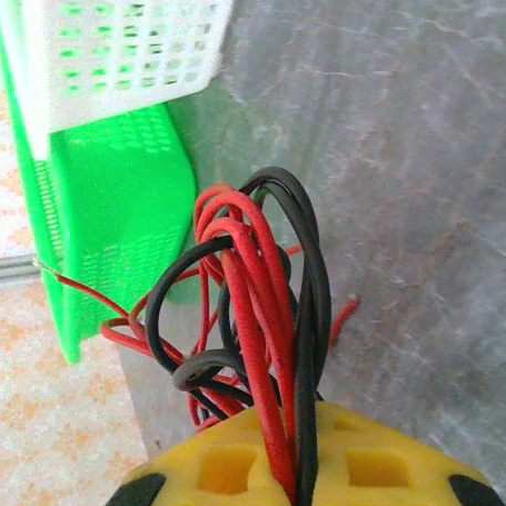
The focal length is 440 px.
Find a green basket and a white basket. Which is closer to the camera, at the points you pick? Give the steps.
Green basket: at (109, 200), depth ≈ 26.9 cm
White basket: at (90, 60), depth ≈ 19.9 cm
Comparison: 19.9 < 26.9
Closer: white basket
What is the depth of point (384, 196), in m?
0.173
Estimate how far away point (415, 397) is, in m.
0.176
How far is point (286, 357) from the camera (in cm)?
7.6
